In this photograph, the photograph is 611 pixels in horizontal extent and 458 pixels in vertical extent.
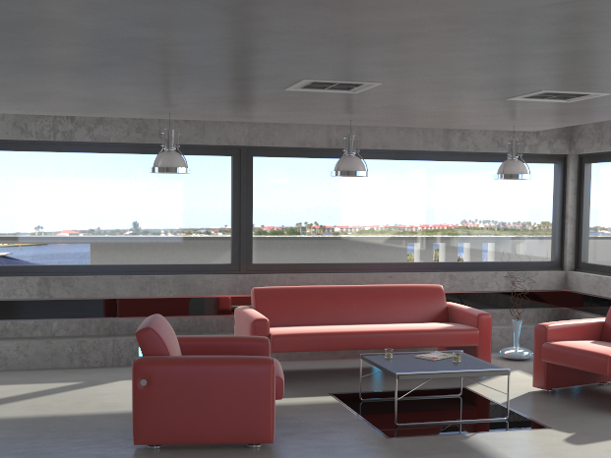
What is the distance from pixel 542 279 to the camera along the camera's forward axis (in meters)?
11.2

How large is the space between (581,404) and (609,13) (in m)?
4.95

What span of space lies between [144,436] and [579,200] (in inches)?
278

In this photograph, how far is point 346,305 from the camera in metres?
9.60

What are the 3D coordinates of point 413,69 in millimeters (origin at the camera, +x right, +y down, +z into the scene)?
(668, -985, 5454)

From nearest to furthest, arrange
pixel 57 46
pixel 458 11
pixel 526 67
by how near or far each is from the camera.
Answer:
pixel 458 11 < pixel 57 46 < pixel 526 67

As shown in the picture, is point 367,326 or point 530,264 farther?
point 530,264

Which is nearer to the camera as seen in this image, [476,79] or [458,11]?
[458,11]

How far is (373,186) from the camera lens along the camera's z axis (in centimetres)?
1069

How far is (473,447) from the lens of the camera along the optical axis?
6.44 metres

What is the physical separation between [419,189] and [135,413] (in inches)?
221

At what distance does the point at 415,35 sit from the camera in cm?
437

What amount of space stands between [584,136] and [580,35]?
6883mm

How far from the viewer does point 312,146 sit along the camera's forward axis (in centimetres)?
1033

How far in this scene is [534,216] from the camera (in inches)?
443

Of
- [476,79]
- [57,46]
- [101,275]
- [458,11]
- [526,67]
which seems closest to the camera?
[458,11]

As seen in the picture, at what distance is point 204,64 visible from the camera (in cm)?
534

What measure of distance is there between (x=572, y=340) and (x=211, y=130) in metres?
4.56

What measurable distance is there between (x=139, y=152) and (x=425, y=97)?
414 centimetres

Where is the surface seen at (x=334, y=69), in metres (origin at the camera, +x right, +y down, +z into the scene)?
(0.18, -0.99, 5.48)

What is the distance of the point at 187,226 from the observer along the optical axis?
10.1m

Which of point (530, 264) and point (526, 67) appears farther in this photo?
point (530, 264)

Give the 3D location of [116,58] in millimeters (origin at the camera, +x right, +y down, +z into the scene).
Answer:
(-1104, -995, 5149)
